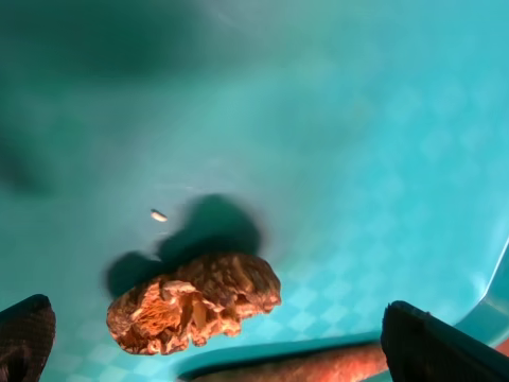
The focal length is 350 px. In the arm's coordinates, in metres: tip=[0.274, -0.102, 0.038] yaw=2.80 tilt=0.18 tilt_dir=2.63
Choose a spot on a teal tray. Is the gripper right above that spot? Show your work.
Teal tray: at (328, 126)
Spot straight below the gripper: (197, 225)
Error right in the image ≈ 0.048 m
Error up in the image ≈ 0.038 m
Image right, in the arm's axes = (cos(yaw), sin(yaw)) = (cos(2.80), sin(2.80)) = (-0.942, 0.335)
Image up, in the arm's axes = (-sin(yaw), cos(yaw)) = (-0.335, -0.942)
Move = error right × image right + error up × image up = 0.048 × (-0.942, 0.335) + 0.038 × (-0.335, -0.942) = (-0.058, -0.020) m
Goal = tip + move = (0.274, -0.102) + (-0.058, -0.020) = (0.216, -0.122) m
Length of the move = √((-0.058)² + (-0.020)²) = 0.061 m
Lined up (within 0.02 m)? 0.061 ≥ 0.02, so no
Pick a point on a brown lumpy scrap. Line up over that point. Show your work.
Brown lumpy scrap: at (191, 306)
Spot straight below the gripper: (197, 225)
Error right in the image ≈ -0.005 m
Error up in the image ≈ -0.024 m
Image right, in the arm's axes = (cos(yaw), sin(yaw)) = (cos(2.80), sin(2.80)) = (-0.942, 0.335)
Image up, in the arm's axes = (-sin(yaw), cos(yaw)) = (-0.335, -0.942)
Move = error right × image right + error up × image up = -0.005 × (-0.942, 0.335) + (-0.024) × (-0.335, -0.942) = (0.013, 0.021) m
Goal = tip + move = (0.274, -0.102) + (0.013, 0.021) = (0.287, -0.081) m
Length of the move = √(0.013² + 0.021²) = 0.025 m
Lined up before moving (within 0.02 m)? 0.025 ≥ 0.02, so no
